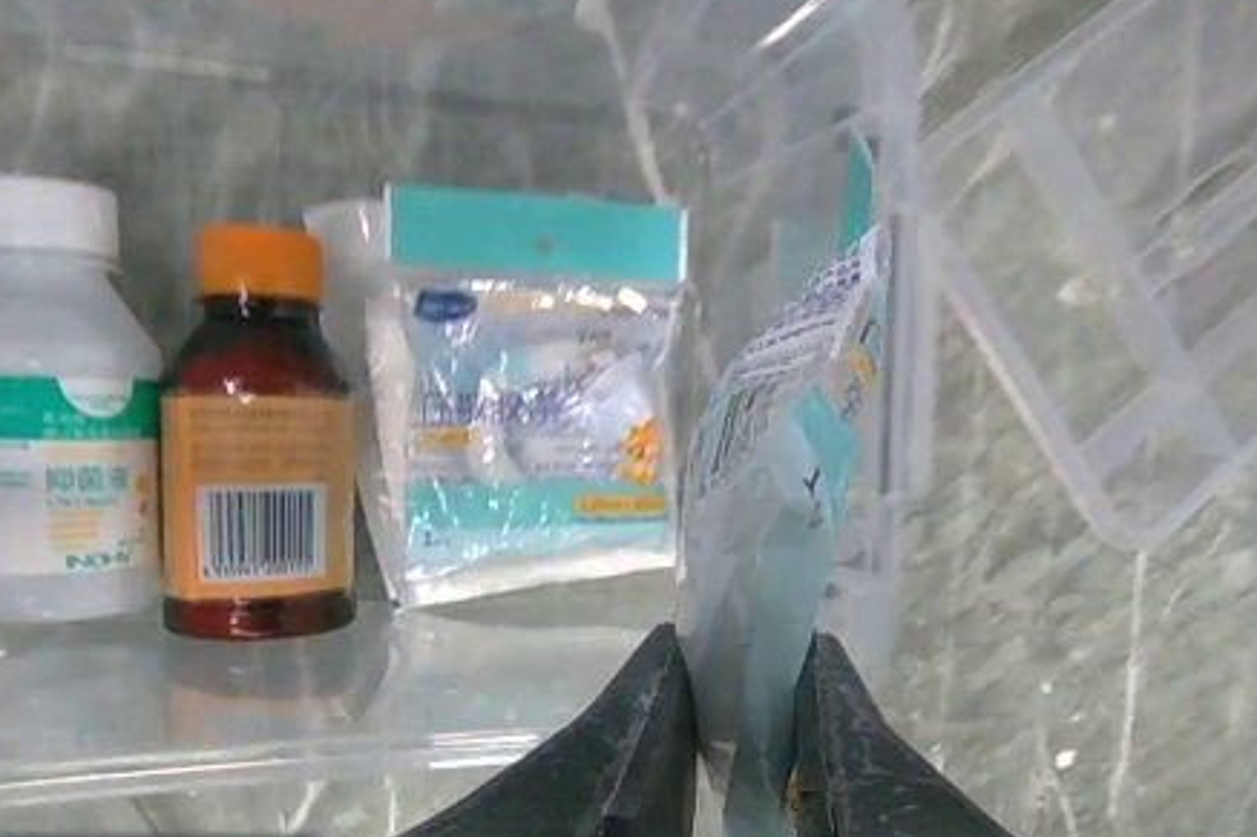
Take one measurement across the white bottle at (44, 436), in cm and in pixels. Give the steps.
Real span ≈ 9.9 cm
Opposite edges: (44, 179), (44, 619)
Span in the image = 619 - 179 = 440 px
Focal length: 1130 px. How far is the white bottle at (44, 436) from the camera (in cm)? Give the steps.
Depth = focal length · real span / span in the image = 1130 · 9.9 / 440 = 25.4 cm
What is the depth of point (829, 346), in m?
0.136
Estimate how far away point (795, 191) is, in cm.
30.8
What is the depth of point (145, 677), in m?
0.254
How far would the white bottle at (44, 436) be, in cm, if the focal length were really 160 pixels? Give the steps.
Depth = focal length · real span / span in the image = 160 · 9.9 / 440 = 3.6 cm
